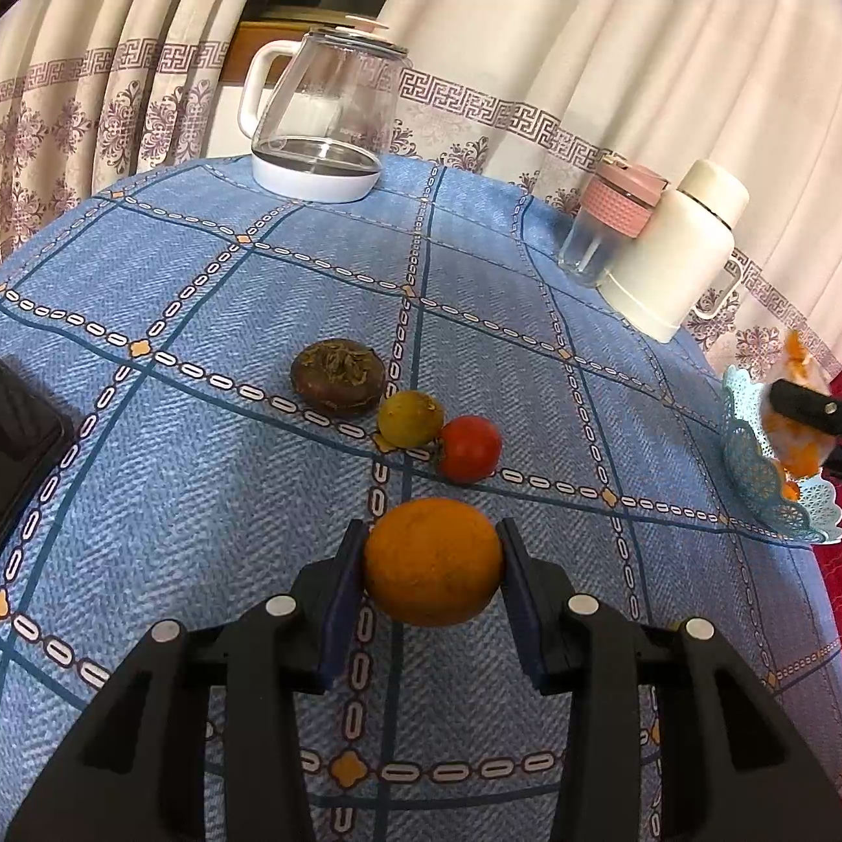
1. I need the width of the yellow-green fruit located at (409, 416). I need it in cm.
roughly 2.7 centimetres
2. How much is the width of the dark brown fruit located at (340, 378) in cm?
4.1 centimetres wide.
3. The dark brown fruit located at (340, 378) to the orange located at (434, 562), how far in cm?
roughly 9.6 centimetres
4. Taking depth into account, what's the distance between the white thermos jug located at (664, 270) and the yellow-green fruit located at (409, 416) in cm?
Roughly 41.1 centimetres in a straight line.
